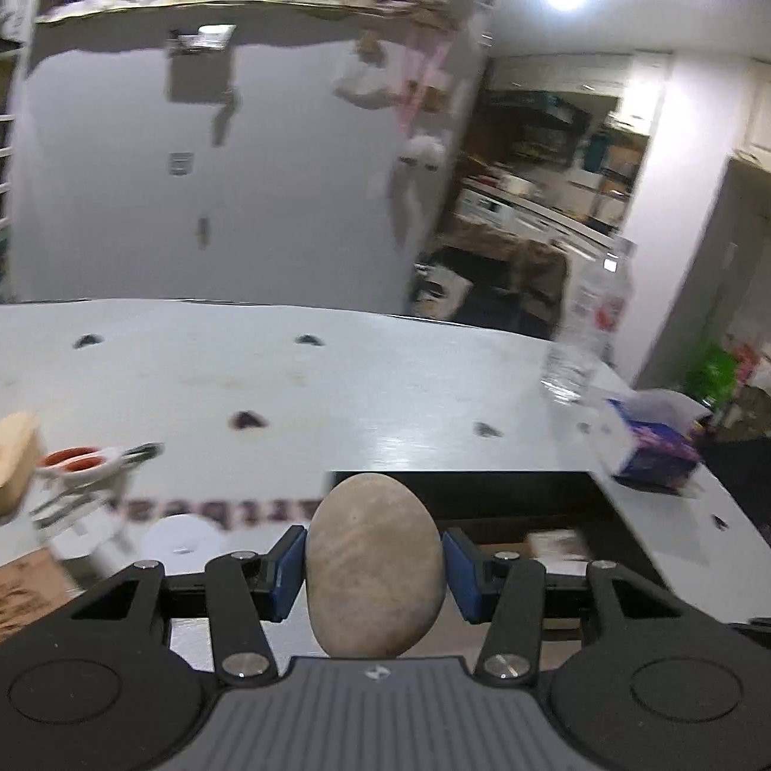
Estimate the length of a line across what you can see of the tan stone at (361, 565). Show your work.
Physical size ≈ 4.0 cm
Edges: (306, 565), (443, 565)
Apparent size = 443 - 306 = 137 px
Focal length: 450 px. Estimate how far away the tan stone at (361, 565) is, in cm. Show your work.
Distance = focal length · physical size / apparent size = 450 · 4.0 / 137 = 13.1 cm
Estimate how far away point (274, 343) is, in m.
0.480
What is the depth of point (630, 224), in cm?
154.8
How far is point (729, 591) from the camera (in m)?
0.319
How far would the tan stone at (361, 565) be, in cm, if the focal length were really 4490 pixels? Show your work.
Distance = focal length · physical size / apparent size = 4490 · 4.0 / 137 = 131.1 cm
